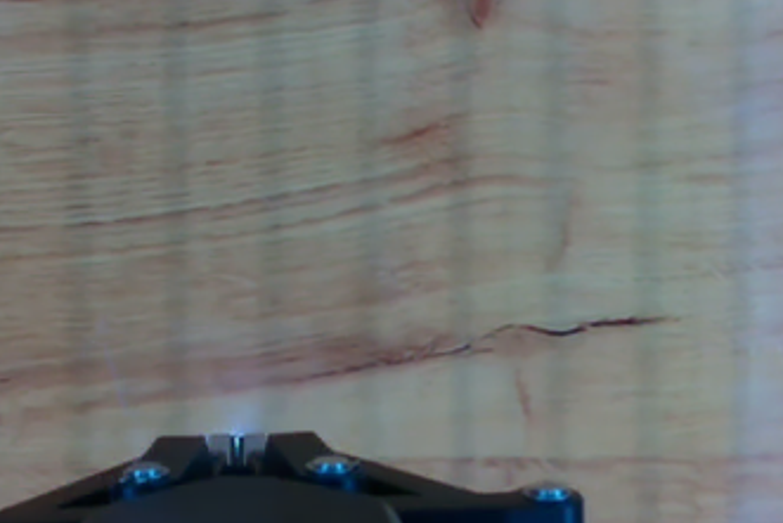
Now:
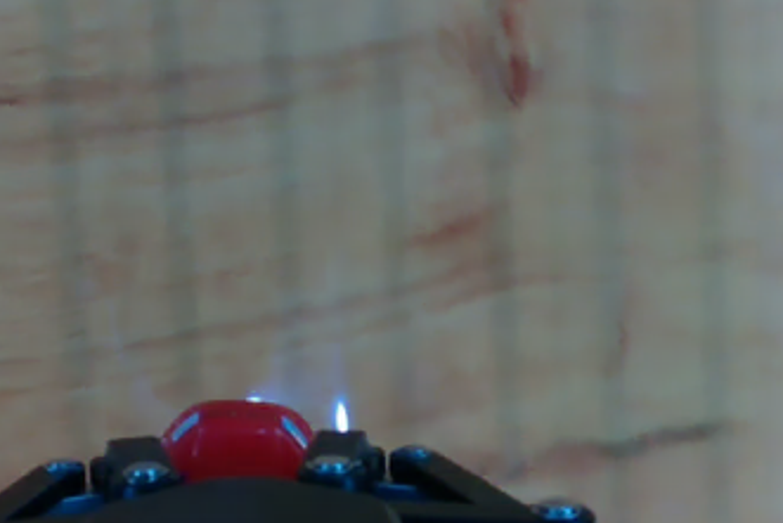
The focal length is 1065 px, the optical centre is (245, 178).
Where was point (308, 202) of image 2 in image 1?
[292, 103]
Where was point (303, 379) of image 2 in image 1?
[281, 258]
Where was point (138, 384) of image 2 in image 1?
[132, 258]
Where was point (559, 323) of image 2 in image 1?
[510, 223]
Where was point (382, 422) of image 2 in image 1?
[350, 302]
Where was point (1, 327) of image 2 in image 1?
[12, 200]
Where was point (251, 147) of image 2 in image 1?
[244, 51]
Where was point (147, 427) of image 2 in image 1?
[138, 298]
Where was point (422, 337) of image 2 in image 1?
[388, 230]
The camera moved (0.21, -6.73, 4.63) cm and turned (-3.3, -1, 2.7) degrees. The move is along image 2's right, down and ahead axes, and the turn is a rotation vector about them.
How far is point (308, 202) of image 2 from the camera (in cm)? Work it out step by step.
Match in image 1: (292, 103)
Lens distortion: small
Without the rotation = (292, 103) rotated by (3.3, 1, -2.7) degrees = (306, 38)
Disparity in y = 38 - 202 = -164 px
Pixels from centre = 38 - 178 = -140 px
Depth = (focal length · move down - pixels from centre · move ahead) / disparity = (1065 · (-6.73) - (-140) · 4.63) / (-164) = (-7167.45 - (-648.2)) / (-164) = -6519.25 / (-164) = 39.8 cm
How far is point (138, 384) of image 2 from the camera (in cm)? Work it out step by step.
Match in image 1: (132, 258)
Lens distortion: small
Without the rotation = (132, 258) rotated by (3.3, 1, -2.7) degrees = (153, 201)
Disparity in y = 201 - 384 = -183 px
Pixels from centre = 201 - 178 = 23 px
Depth = (focal length · move down - pixels from centre · move ahead) / disparity = (1065 · (-6.73) - 23 · 4.63) / (-183) = (-7167.45 - 106.49) / (-183) = -7273.94 / (-183) = 39.7 cm
